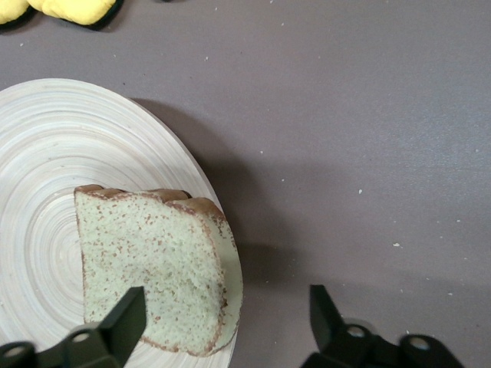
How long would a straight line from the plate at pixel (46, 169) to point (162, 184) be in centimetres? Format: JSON {"answer_cm": 12}
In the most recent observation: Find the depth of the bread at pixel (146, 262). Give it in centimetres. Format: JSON {"answer_cm": 19}
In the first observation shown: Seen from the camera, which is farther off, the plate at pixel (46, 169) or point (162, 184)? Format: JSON {"answer": "plate at pixel (46, 169)"}
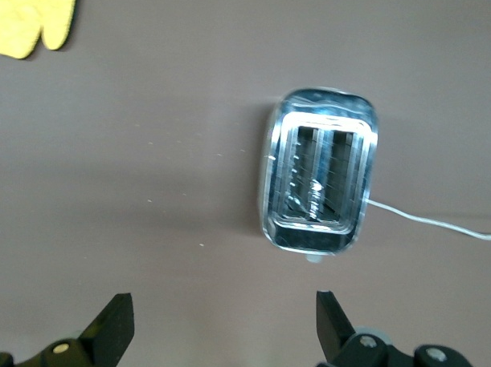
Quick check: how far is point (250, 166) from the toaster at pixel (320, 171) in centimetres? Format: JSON {"answer_cm": 20}
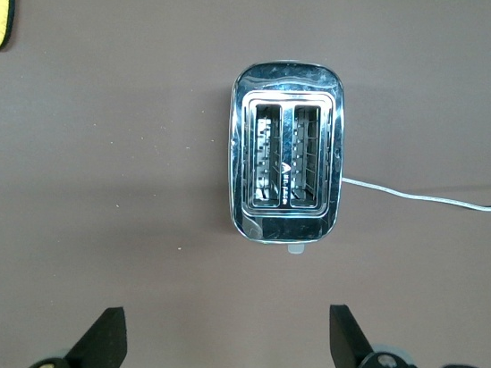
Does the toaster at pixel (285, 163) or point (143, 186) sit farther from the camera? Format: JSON {"answer": "point (143, 186)"}
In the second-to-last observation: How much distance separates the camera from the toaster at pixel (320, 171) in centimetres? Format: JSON {"answer_cm": 46}
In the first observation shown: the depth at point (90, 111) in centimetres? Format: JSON {"answer_cm": 21}
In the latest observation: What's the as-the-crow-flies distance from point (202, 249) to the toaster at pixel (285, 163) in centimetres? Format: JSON {"answer_cm": 29}
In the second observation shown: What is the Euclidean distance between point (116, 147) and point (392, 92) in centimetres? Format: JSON {"answer_cm": 56}
